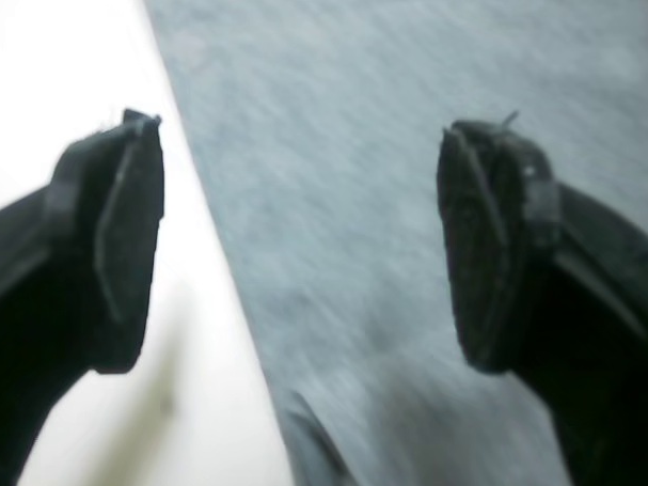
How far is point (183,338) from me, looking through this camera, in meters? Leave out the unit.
0.219
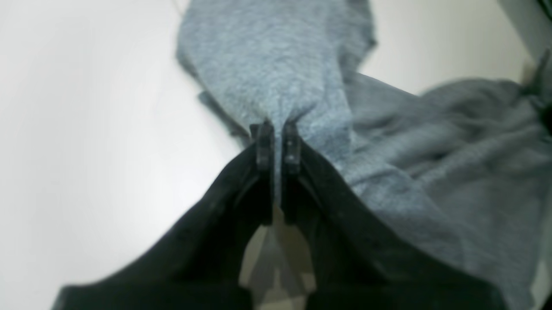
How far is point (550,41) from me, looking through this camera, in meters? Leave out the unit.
0.308
